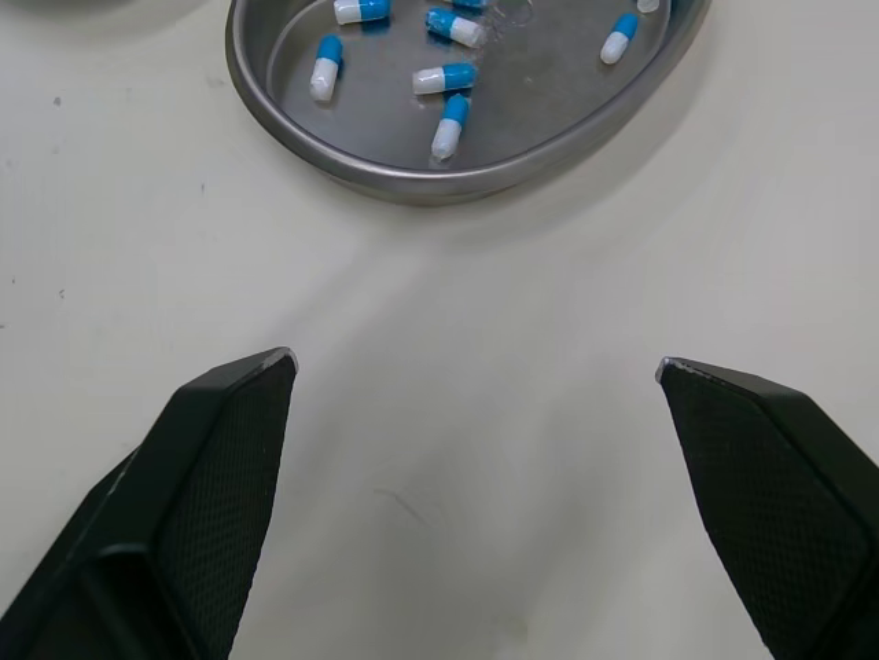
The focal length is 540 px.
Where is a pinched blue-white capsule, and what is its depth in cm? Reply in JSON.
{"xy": [453, 76], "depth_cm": 17.2}
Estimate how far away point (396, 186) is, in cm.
14.7
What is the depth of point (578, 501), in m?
0.142
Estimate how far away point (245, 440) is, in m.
0.075
